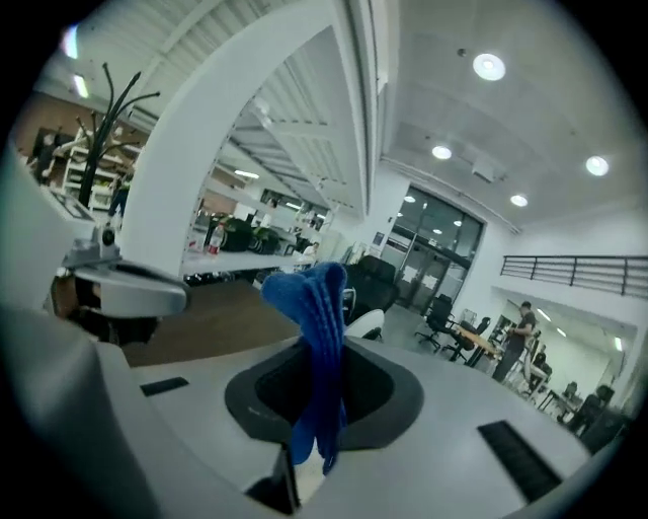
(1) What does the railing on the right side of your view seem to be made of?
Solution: It seems to be made of dark metal.
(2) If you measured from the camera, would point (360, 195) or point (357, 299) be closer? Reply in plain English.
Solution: Point (357, 299) sits closer.
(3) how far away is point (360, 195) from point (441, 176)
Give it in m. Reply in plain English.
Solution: Best guess: 3.87 metres.
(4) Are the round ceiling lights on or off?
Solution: They are on.
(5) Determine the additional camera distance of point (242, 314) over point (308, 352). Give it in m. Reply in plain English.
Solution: Depth difference is 0.38 metres.
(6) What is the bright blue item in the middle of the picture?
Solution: A blue cloth
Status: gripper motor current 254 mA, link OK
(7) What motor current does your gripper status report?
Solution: 254 mA
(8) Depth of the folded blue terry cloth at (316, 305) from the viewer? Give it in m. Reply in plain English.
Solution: 0.09 metres or so.
